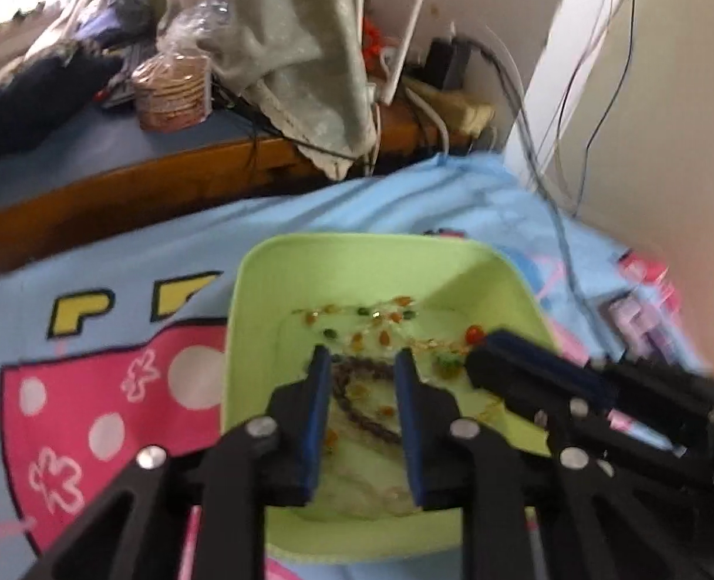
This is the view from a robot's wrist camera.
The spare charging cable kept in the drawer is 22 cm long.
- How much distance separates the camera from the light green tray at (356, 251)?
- 21.8 centimetres
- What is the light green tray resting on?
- The light green tray is on a blue and pink patterned cloth.
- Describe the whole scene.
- A light green tray with beaded jewellery in it sits on a blue and pink patterned cloth, with dark gripper fingers in front of it. Behind it is a surface with a wooden edge, holding a pale cloth, a wrapped package and other clutter. Cables hang down by the wall on the right.
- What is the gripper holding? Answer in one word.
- Nothing
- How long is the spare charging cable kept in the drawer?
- 22 cm
